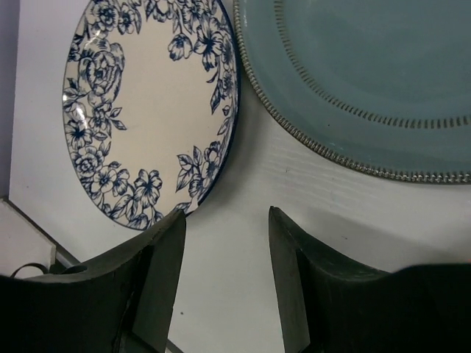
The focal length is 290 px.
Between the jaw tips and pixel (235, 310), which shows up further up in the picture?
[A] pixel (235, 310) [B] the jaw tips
[B] the jaw tips
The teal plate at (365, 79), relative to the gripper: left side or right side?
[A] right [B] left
[A] right
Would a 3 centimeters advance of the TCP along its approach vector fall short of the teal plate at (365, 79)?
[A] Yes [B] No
[A] Yes
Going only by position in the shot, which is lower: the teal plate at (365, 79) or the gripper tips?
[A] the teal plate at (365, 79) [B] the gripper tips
[B] the gripper tips
